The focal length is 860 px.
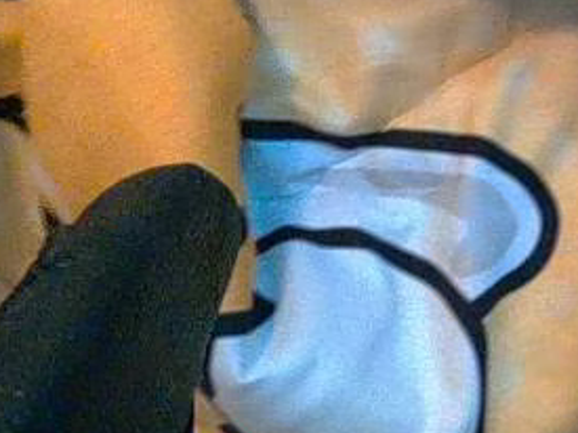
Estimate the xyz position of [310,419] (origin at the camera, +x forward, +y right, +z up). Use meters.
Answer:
(0.230, 0.006, -0.052)

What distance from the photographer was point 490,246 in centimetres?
23.9

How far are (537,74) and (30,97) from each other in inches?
5.38

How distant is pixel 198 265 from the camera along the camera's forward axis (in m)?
0.092

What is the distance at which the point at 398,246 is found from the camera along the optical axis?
24.1 centimetres

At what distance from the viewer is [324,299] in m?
0.233

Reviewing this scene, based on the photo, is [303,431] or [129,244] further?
[303,431]

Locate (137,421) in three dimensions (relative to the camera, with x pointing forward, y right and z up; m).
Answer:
(0.078, -0.012, -0.017)

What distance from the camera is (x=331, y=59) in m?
0.245

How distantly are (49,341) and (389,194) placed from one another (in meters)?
0.182

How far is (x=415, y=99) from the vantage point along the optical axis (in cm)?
24.6

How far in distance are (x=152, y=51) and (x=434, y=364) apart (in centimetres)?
11.0

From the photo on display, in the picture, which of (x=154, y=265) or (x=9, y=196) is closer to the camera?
(x=154, y=265)

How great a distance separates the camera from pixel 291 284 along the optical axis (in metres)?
0.232

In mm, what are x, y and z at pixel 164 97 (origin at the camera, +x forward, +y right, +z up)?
(217, -30, 29)

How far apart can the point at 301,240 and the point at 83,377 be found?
0.558ft

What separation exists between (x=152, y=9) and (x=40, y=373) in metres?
0.166

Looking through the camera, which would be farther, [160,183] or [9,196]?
[9,196]

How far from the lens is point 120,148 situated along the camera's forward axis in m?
0.219

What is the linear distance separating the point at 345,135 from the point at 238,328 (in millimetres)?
65

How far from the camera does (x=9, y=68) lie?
239mm
